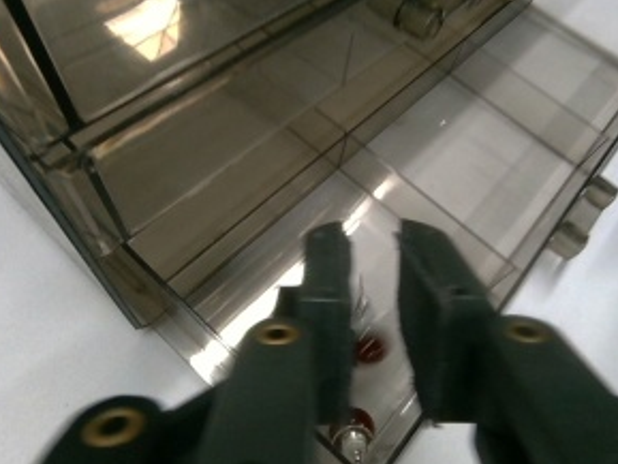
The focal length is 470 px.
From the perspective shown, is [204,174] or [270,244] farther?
[270,244]

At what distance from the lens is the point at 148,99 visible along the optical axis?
0.076 m

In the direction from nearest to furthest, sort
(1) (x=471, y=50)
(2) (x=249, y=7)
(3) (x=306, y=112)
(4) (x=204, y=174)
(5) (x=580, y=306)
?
(2) (x=249, y=7)
(4) (x=204, y=174)
(3) (x=306, y=112)
(5) (x=580, y=306)
(1) (x=471, y=50)

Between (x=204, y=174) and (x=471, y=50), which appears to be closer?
(x=204, y=174)

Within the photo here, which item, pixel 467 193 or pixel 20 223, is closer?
pixel 20 223

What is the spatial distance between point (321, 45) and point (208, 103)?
0.035 m

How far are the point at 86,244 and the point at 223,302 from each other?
0.180 ft

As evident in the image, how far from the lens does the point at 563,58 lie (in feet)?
0.677

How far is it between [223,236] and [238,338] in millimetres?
29

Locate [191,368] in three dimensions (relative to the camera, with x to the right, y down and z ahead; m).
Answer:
(-0.031, 0.037, 0.125)

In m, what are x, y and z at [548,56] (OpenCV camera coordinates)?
(0.108, -0.079, 0.206)

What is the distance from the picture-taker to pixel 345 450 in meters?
0.115

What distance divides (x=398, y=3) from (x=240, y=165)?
0.061m

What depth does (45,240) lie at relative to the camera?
0.139m

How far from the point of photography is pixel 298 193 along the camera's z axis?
0.491 ft

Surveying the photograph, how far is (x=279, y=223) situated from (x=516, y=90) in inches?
4.74

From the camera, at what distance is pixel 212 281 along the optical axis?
0.449 feet

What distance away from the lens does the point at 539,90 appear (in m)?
0.194

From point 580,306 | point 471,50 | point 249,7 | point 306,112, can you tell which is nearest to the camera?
point 249,7

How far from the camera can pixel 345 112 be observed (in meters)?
0.154

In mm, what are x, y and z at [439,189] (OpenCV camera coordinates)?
(46, -15, 163)

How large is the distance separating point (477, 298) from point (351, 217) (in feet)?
0.305

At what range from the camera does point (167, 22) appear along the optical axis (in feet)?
0.230
